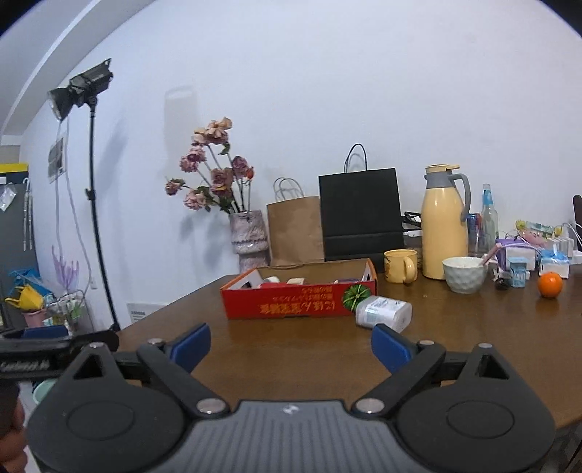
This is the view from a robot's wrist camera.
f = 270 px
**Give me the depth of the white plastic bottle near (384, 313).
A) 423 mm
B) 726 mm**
A

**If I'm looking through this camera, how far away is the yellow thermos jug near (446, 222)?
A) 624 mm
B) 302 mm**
A

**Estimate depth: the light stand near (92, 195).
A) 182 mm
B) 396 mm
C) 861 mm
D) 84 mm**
C

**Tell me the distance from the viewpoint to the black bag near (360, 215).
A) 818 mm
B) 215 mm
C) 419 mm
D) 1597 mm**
A

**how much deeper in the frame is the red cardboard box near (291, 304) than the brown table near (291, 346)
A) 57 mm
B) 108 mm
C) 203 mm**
B

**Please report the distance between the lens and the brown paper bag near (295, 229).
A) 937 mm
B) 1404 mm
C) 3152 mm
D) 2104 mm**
A

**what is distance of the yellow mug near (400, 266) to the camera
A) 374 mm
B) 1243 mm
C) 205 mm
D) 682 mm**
D

